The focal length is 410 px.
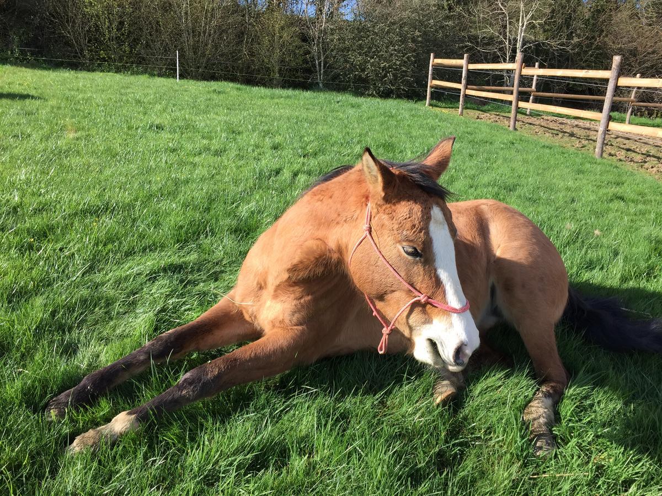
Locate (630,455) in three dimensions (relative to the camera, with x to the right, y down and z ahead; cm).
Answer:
(149, 103, 202)

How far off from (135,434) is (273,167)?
178 inches

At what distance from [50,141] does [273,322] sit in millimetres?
5423

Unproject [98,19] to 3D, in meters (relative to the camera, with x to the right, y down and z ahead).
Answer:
(-10.43, -10.26, 18.31)

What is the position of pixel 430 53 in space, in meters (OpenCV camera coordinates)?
(5.82, -11.42, 23.98)

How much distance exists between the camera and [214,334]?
250cm

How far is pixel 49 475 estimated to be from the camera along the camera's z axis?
1.64 meters

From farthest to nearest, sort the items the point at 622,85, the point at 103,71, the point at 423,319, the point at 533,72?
the point at 103,71
the point at 533,72
the point at 622,85
the point at 423,319

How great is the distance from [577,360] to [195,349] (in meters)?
2.60

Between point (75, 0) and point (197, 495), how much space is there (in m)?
23.0

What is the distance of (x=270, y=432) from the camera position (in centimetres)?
195

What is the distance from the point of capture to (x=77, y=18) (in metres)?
18.2

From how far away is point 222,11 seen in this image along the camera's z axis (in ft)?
64.1

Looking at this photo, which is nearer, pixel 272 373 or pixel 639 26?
pixel 272 373

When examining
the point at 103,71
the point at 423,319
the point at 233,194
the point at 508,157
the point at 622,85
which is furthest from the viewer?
the point at 103,71

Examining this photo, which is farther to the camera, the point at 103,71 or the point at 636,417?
the point at 103,71

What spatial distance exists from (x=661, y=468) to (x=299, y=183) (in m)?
4.44

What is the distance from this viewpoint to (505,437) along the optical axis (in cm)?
211

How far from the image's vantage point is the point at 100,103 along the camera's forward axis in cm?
875

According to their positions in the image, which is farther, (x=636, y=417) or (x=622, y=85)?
(x=622, y=85)

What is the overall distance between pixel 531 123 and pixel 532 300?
14957mm

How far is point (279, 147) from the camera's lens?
7.09m

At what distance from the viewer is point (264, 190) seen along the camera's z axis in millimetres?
5074
